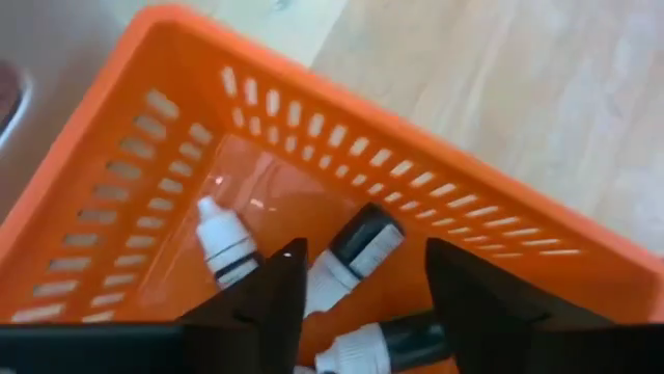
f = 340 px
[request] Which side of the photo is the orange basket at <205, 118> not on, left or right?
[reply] right
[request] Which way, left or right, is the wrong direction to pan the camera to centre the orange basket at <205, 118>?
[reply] right
